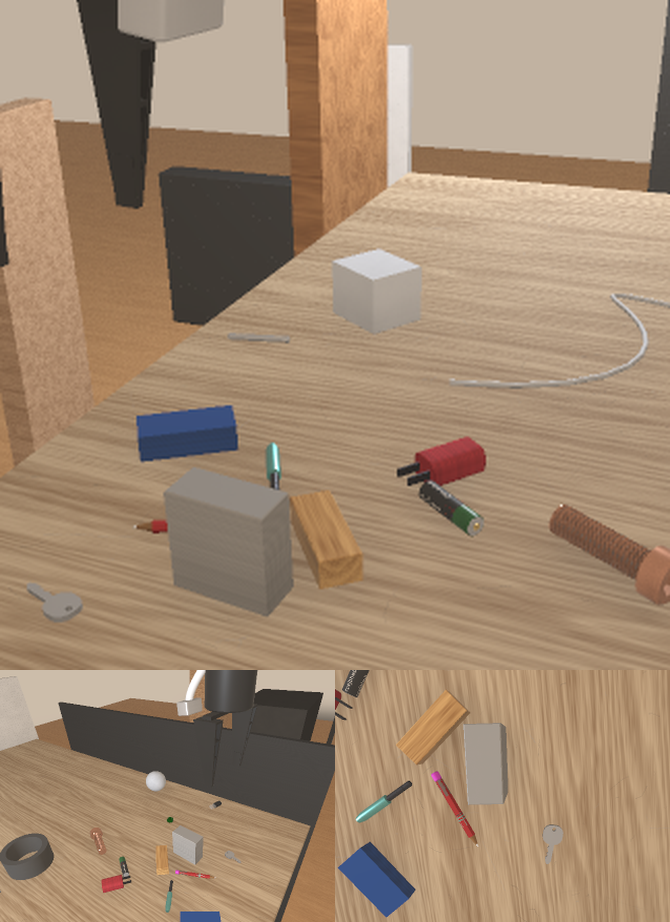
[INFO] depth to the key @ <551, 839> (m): 0.321
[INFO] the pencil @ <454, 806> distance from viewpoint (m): 0.319
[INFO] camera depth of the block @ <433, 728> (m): 0.295
